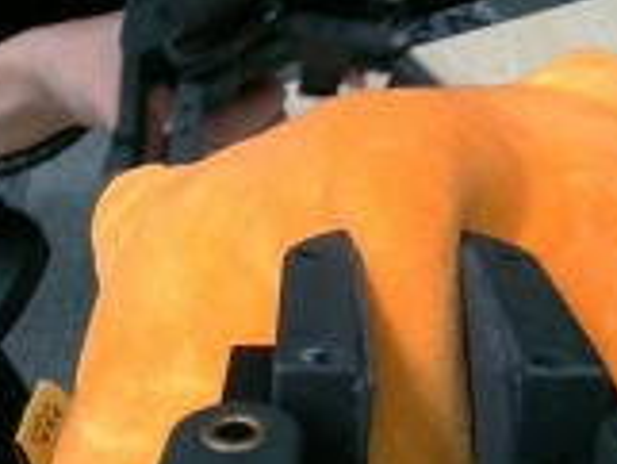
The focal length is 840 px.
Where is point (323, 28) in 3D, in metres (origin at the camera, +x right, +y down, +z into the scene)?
(0.006, -0.079, 0.325)

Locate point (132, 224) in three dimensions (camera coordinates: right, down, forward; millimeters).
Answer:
(-29, -1, 137)

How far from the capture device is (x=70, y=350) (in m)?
1.326

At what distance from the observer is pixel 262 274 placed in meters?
0.098

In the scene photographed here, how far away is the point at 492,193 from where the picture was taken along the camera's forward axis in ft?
0.344

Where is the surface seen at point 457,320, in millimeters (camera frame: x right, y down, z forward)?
(17, 10, 92)

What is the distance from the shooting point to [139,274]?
0.115m

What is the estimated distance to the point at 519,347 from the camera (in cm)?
7.5

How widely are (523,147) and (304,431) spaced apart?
5.6 cm

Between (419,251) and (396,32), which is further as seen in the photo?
(396,32)

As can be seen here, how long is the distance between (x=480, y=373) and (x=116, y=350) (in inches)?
1.86

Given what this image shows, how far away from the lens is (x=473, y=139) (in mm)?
109

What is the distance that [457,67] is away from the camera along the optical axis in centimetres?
52.6

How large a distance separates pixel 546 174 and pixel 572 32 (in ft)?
1.472

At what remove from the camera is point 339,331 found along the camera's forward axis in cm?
7.8

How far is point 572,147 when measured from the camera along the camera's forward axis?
4.33 inches

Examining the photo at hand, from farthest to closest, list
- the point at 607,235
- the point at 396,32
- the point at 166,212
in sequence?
the point at 396,32 > the point at 166,212 > the point at 607,235

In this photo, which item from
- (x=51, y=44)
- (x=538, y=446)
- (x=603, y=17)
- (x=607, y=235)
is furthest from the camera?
(x=603, y=17)

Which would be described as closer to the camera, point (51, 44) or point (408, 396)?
point (408, 396)

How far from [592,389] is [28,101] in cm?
37.1

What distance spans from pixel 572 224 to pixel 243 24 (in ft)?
0.772

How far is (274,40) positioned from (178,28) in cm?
3.8

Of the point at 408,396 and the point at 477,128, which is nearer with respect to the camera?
the point at 408,396
